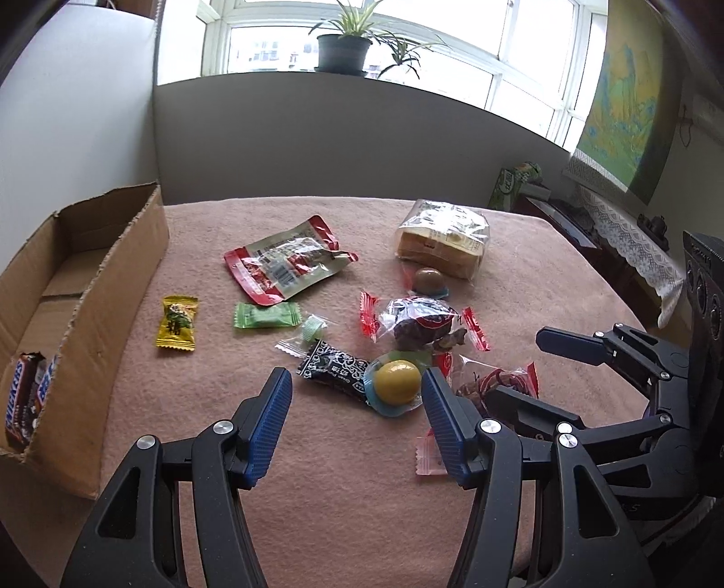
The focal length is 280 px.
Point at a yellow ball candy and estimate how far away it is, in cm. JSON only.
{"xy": [398, 378], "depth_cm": 14.8}
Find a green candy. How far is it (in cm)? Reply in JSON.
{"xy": [285, 313], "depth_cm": 19.3}
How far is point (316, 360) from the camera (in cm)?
16.1
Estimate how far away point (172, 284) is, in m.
0.195
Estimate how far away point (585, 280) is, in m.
0.317
